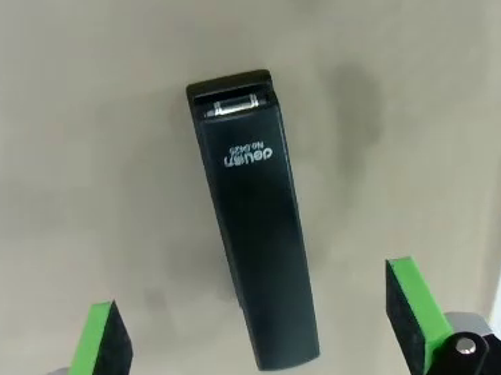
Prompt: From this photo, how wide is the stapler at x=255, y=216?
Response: 1.1 in

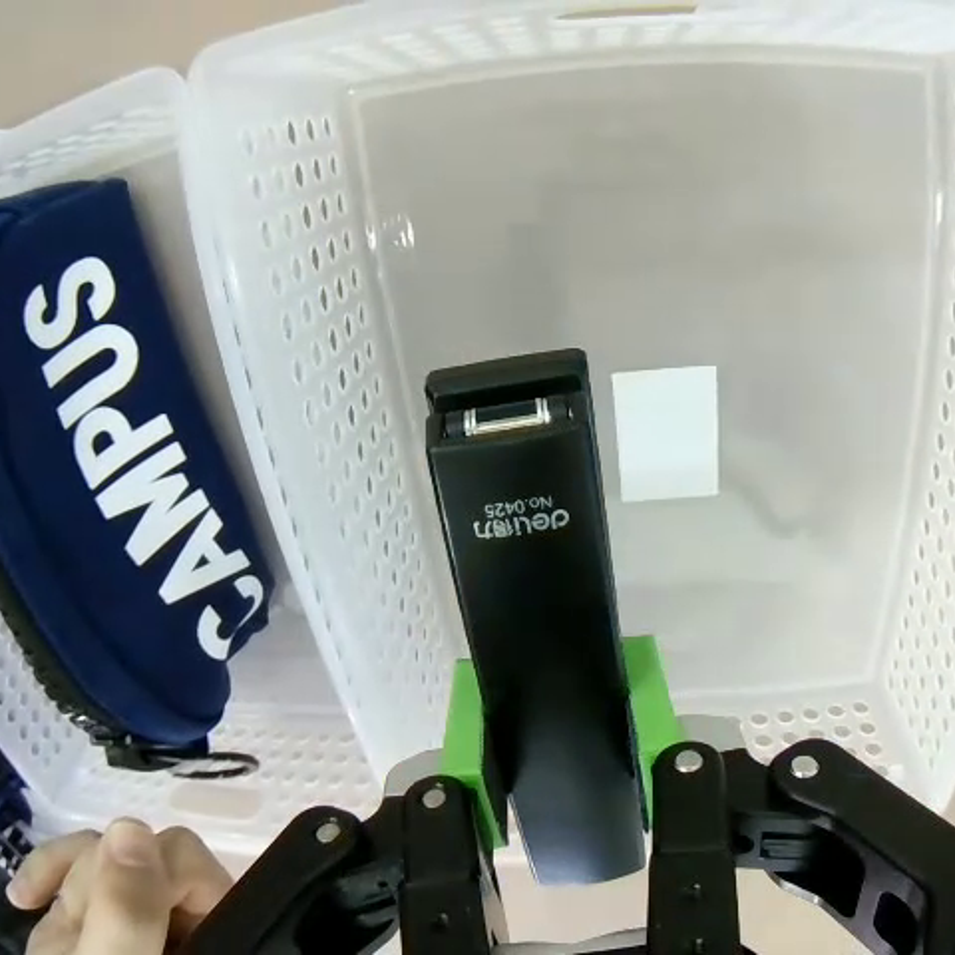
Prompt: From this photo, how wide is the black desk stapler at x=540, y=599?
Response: 1.0 in

